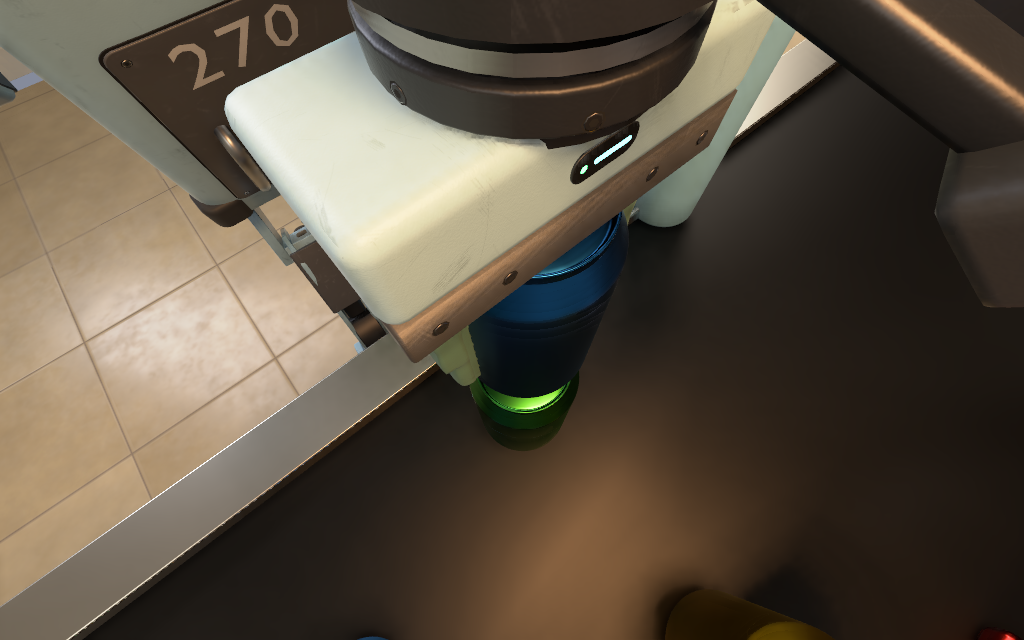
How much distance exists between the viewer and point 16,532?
3.709 feet

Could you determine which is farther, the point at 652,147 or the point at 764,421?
the point at 764,421

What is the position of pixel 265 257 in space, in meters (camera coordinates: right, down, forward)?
(-0.869, -0.220, 1.485)

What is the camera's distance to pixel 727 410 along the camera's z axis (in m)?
0.342

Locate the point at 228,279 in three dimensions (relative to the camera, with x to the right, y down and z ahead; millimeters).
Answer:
(-975, -139, 1450)

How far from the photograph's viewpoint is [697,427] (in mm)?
337

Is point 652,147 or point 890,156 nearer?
point 652,147

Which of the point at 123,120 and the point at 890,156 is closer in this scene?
the point at 123,120

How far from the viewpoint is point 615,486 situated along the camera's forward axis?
0.320 metres

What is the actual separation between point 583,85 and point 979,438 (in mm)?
465

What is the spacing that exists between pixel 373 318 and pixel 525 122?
763 mm

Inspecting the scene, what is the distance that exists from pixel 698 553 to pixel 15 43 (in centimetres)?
52.0

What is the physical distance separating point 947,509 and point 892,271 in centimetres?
20.6

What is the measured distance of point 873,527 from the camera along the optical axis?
0.306 m

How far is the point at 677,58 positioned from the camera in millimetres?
64

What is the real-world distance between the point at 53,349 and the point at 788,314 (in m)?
1.977

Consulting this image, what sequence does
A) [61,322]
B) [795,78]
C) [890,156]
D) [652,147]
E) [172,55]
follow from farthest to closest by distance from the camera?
[61,322]
[795,78]
[890,156]
[172,55]
[652,147]

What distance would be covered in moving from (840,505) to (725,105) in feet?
1.096

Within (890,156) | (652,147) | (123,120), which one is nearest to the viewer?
(652,147)

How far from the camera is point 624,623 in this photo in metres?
0.284

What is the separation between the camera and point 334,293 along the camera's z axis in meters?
0.722

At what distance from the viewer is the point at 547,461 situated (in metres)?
0.328

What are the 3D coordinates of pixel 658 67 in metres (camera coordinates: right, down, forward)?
(0.022, -0.037, 0.062)
